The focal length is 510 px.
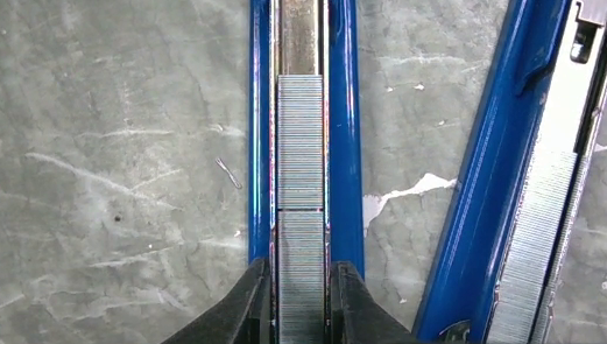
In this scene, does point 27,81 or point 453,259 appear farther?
point 27,81

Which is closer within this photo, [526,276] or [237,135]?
[526,276]

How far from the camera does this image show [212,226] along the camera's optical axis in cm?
16.5

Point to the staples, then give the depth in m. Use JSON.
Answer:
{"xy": [300, 166], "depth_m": 0.140}

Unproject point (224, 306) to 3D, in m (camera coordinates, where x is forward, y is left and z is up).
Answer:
(0.105, 0.017, -0.028)

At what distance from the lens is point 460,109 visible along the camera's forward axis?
16.1 cm

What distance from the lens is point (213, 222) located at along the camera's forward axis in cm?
16.5

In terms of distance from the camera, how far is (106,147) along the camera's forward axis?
0.170 meters

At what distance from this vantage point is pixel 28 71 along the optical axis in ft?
0.571

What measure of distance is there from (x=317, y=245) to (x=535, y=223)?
58mm

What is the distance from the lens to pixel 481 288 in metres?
0.139

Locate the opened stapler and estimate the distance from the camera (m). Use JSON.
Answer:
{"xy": [343, 107], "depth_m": 0.159}

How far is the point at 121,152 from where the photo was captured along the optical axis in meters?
0.169

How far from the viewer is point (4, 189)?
17.2 centimetres

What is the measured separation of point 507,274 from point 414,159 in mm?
47

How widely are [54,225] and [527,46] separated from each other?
16.0 centimetres

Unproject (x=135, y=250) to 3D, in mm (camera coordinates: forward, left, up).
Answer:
(167, 55, -26)

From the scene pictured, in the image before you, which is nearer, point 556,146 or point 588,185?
point 556,146

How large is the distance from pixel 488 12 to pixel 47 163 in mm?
152
